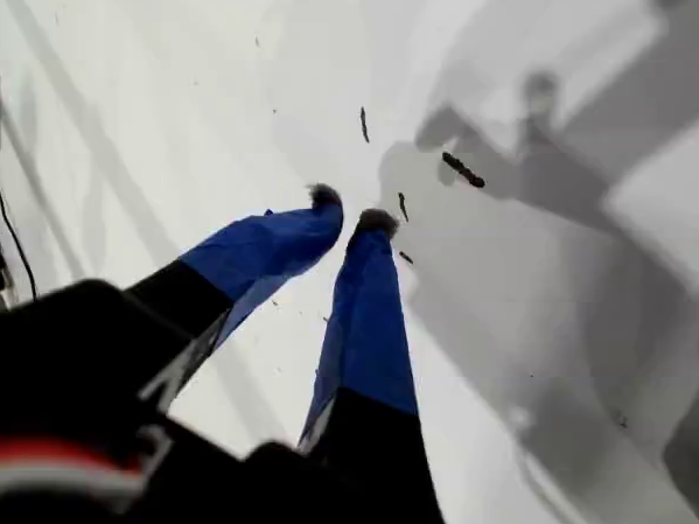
How far would I have to move to get from point (433,403) to point (490,518) in a straight line?
[A] 7.1 centimetres [B] 4.2 centimetres [C] 2.5 centimetres
B

How far does the camera sit from point (293,301)?
[A] 12.4 centimetres [B] 24.3 centimetres [C] 93.2 centimetres [D] 47.5 centimetres
B

Depth reading at point (445,378)?
[A] 13.6 centimetres [B] 9.6 centimetres [C] 19.3 centimetres
C

